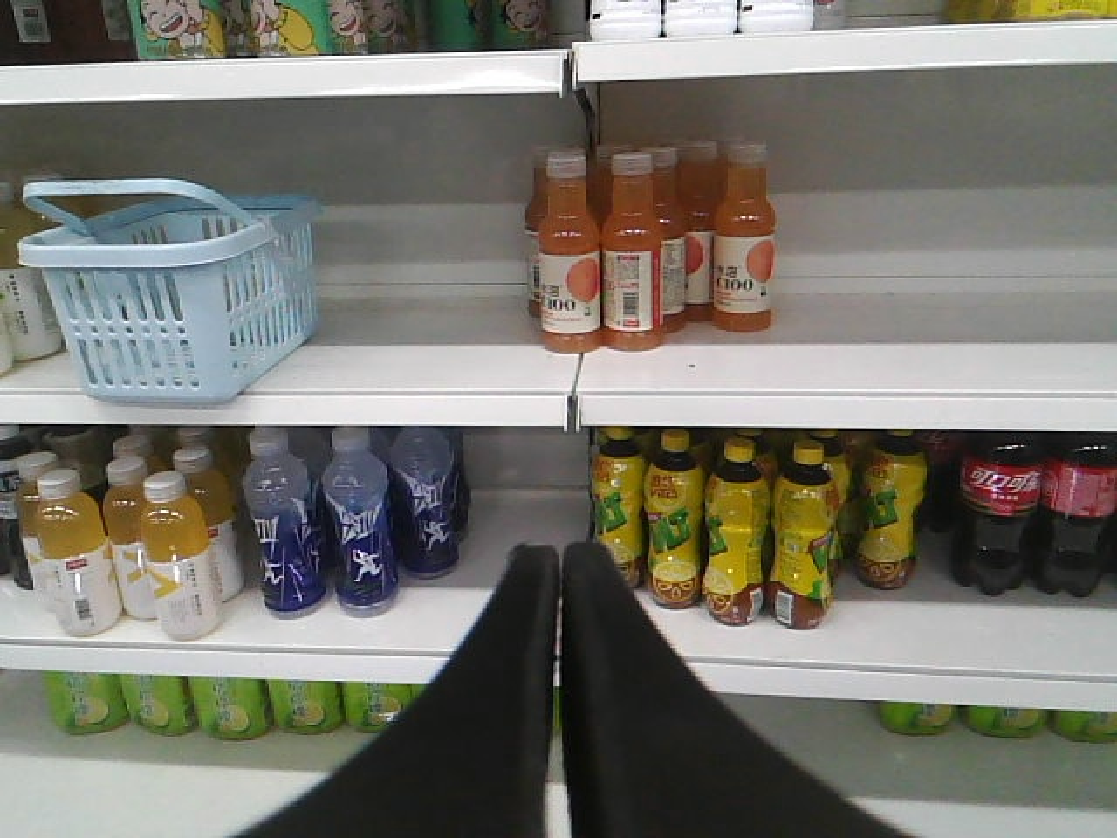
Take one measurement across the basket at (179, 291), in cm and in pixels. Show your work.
True span ~ 26.5 cm
Endpoints: (48, 287), (315, 296)
Apparent span = sqrt((315 - 48)**2 + (296 - 287)**2) = 267 px
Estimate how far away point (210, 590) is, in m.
0.962
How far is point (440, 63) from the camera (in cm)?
69.6
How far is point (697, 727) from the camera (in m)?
0.074
